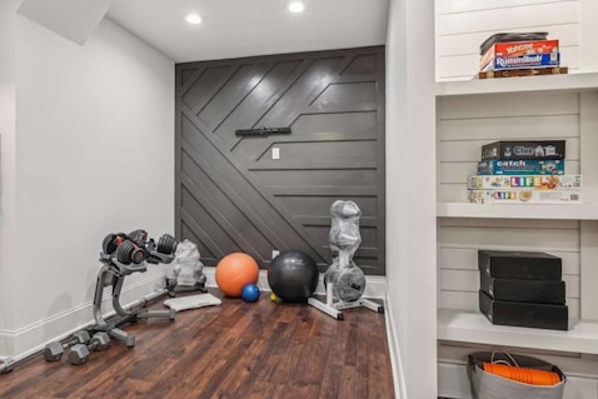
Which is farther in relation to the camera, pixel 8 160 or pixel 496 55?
pixel 8 160

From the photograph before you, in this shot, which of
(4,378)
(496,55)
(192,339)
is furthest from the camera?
(192,339)

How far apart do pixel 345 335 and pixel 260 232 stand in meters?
1.77

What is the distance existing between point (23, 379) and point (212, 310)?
1.64 meters

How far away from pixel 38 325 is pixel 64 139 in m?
1.42

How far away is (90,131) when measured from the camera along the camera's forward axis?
310 centimetres

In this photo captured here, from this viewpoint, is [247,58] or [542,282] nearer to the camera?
[542,282]

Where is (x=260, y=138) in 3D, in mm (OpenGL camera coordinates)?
(-470, 741, -4416)

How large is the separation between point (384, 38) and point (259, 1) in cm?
149

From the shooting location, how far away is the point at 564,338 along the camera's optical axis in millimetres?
1780

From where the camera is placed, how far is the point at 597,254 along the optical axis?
6.56ft

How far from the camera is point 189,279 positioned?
4.22 m

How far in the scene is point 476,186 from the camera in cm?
196

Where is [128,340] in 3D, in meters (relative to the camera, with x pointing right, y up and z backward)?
(-1.27, -1.04, -2.66)

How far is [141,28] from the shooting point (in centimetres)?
354

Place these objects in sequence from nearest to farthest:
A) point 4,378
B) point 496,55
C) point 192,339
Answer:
point 496,55
point 4,378
point 192,339

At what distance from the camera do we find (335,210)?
12.6 ft

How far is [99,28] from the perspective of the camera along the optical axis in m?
3.18

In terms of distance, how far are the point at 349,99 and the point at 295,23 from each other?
1072 mm

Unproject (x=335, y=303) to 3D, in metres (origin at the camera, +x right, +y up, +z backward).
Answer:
(0.35, -1.02, -3.70)

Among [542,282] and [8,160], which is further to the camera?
[8,160]

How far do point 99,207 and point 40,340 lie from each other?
3.80ft

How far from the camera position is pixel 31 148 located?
2515 millimetres
